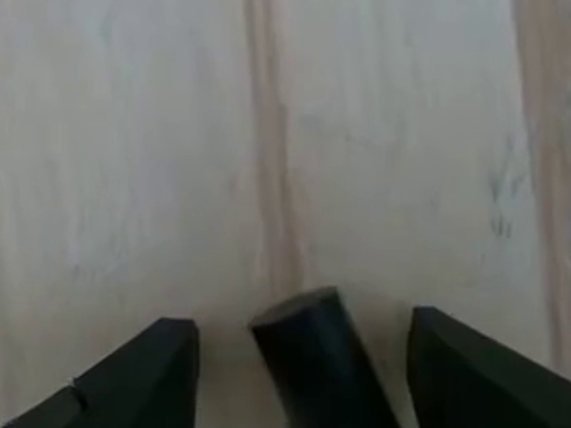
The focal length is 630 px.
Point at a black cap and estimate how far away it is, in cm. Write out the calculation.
Location: (343, 421)
Opposite edges: (288, 421), (378, 384)
Size in the image = √((378 - 288)² + (421 - 384)²) = 97 px
Physical size ≈ 1.4 cm
Distance = focal length × physical size / size in the image = 630 × 1.4 / 97 = 9.1 cm
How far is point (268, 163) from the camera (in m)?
0.094
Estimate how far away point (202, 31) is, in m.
0.092
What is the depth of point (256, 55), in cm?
9.3
